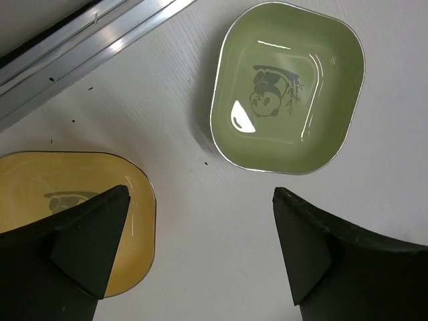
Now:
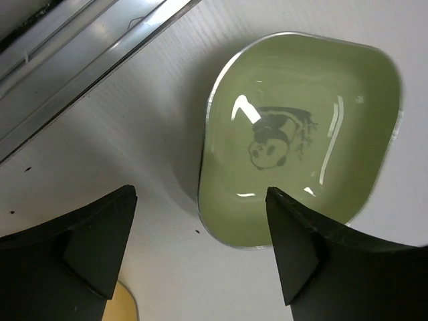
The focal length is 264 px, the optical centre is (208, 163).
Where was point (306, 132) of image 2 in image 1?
[294, 90]
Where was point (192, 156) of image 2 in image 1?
[207, 97]
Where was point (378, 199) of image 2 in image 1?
[356, 161]
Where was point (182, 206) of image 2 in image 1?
[196, 139]
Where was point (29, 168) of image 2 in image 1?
[91, 88]
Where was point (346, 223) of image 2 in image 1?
[325, 163]
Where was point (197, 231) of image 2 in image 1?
[206, 163]
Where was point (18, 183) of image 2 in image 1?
[81, 99]
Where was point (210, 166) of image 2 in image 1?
[220, 106]
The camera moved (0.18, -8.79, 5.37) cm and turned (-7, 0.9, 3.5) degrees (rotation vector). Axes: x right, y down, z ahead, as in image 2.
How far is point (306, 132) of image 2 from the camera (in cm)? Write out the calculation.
In image 1: (294, 90)
Lens distortion: small
With the camera's turn undone = (294, 90) rotated by (7, -0.9, -3.5) degrees = (287, 49)
Parallax in y = 49 - 132 = -83 px
Pixels from centre = 49 - 163 = -114 px
Depth = (focal length × move down - pixels from centre × move ahead) / parallax = (264 × (-8.79) - (-114) × 5.37) / (-83) = (-2320.56 - (-612.18)) / (-83) = -1708.38 / (-83) = 20.6 cm
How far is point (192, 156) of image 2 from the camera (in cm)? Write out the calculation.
In image 1: (207, 97)
Lens distortion: small
With the camera's turn undone = (207, 97) rotated by (7, -0.9, -3.5) degrees = (198, 62)
Parallax in y = 62 - 156 = -94 px
Pixels from centre = 62 - 163 = -101 px
Depth = (focal length × move down - pixels from centre × move ahead) / parallax = (264 × (-8.79) - (-101) × 5.37) / (-94) = (-2320.56 - (-542.37)) / (-94) = -1778.19 / (-94) = 18.9 cm
